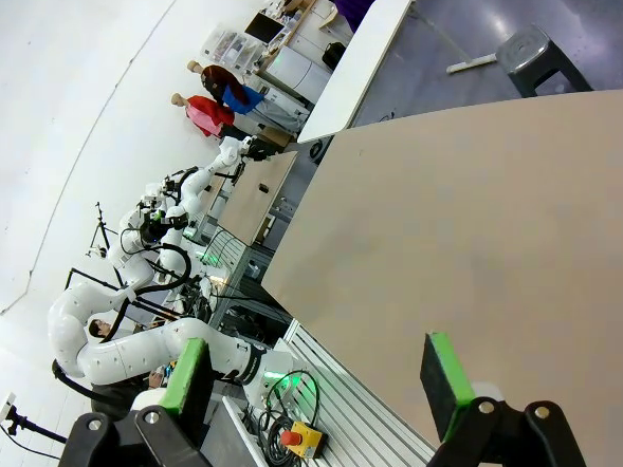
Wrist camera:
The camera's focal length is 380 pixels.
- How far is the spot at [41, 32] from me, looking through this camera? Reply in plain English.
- The spot at [41, 32] sits about 3.45 metres away.
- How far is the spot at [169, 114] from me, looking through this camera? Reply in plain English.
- The spot at [169, 114] sits about 4.46 metres away.
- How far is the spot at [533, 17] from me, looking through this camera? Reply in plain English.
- The spot at [533, 17] sits about 1.85 metres away.
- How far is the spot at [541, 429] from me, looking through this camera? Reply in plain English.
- The spot at [541, 429] sits about 0.08 metres away.
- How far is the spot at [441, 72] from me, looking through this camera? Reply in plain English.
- The spot at [441, 72] sits about 2.55 metres away.
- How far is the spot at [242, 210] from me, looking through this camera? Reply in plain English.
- The spot at [242, 210] sits about 2.35 metres away.
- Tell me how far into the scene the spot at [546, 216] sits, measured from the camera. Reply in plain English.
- Approximately 0.48 metres.
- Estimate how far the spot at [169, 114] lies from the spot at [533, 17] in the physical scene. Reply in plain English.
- Estimated: 4.11 metres.
